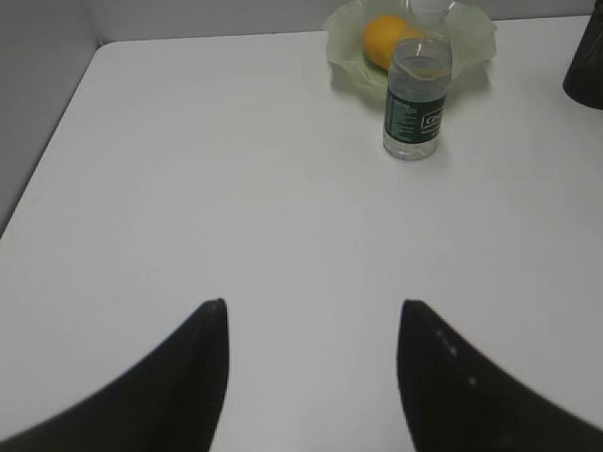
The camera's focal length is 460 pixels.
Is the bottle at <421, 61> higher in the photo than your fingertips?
Yes.
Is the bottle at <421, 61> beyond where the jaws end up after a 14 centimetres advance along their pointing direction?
Yes.
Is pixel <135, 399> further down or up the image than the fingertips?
Down.
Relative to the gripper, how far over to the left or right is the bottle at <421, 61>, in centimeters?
10.4 centimetres right.
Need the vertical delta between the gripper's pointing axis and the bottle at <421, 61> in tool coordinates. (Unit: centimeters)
4.7 centimetres up.
